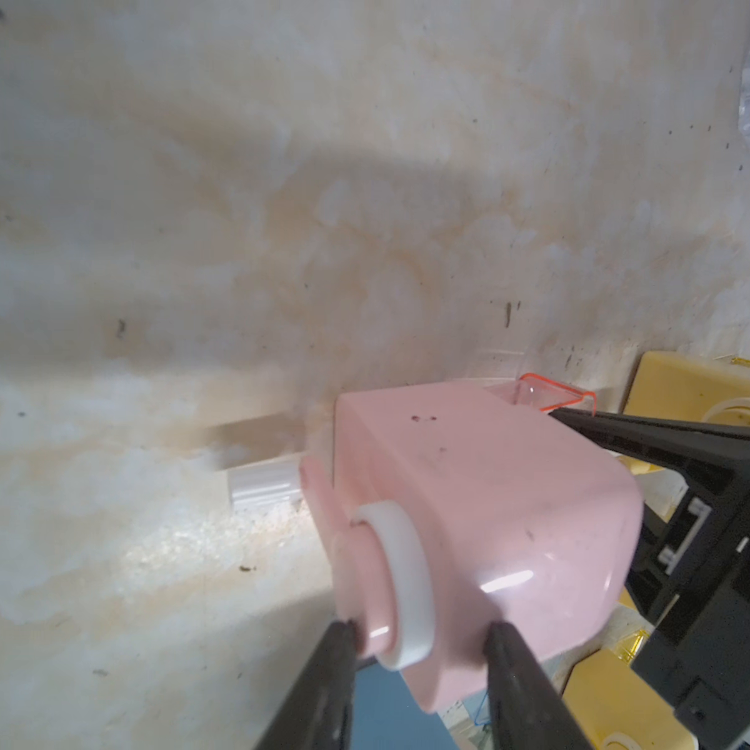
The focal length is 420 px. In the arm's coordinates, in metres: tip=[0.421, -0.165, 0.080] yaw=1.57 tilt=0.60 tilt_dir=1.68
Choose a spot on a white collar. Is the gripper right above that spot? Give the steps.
White collar: at (397, 585)
Going straight down, the gripper lands at: (402, 625)
Error right in the picture ≈ -0.003 m
Error up in the picture ≈ 0.015 m
Picture right, in the arm's axes = (cos(yaw), sin(yaw)) = (cos(1.57), sin(1.57)) = (0.001, 1.000)
Picture up, in the arm's axes = (-sin(yaw), cos(yaw)) = (-1.000, 0.001)
Move = error right · picture right + error up · picture up = -0.003 · (0.001, 1.000) + 0.015 · (-1.000, 0.001) = (-0.015, -0.003) m
New position = tip + move = (0.421, -0.165) + (-0.015, -0.003) = (0.406, -0.168) m
Distance to move = √((-0.015)² + (-0.003)²) = 0.015 m
Lined up (within 0.02 m)? 0.015 < 0.02, so yes
